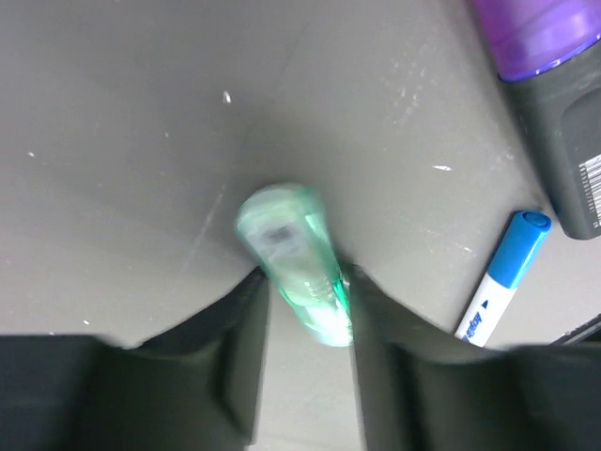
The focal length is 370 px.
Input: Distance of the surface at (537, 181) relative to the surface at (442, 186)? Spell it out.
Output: Three centimetres.
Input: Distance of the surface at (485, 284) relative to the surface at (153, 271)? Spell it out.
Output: Fourteen centimetres.
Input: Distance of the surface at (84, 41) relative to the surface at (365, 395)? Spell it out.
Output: Twelve centimetres.
